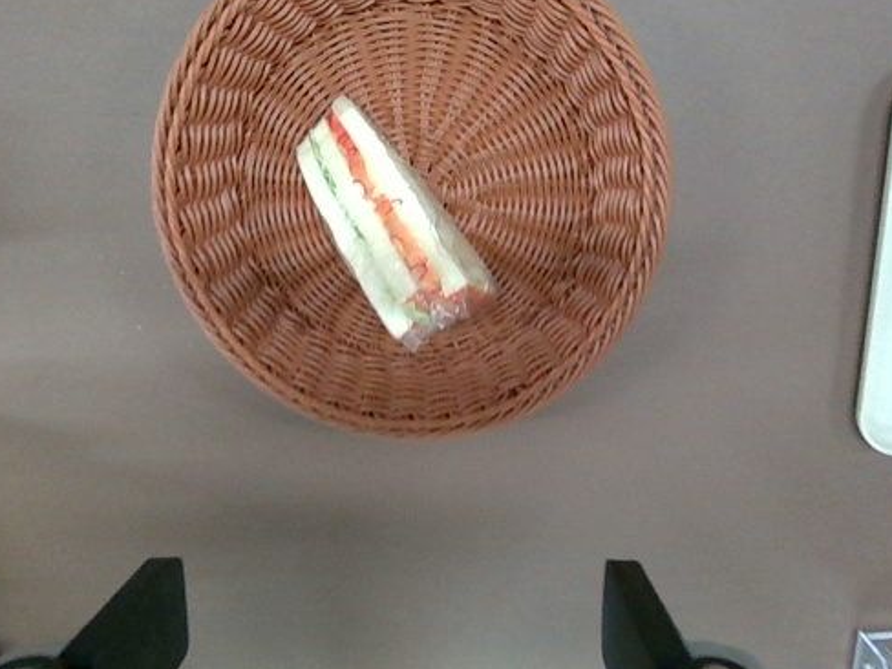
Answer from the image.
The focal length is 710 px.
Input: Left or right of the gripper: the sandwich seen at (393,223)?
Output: left
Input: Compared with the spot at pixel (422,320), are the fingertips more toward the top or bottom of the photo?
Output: bottom
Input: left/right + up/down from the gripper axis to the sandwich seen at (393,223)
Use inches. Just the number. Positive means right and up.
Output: -0.7, 3.1
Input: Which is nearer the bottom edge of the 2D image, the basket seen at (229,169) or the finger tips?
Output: the finger tips
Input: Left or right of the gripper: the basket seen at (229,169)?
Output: left
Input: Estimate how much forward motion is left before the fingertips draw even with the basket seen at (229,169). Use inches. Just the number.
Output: 11.5
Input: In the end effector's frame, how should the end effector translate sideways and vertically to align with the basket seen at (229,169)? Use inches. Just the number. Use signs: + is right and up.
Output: -4.8, 4.4
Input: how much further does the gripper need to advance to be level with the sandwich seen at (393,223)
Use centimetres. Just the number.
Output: 21.2
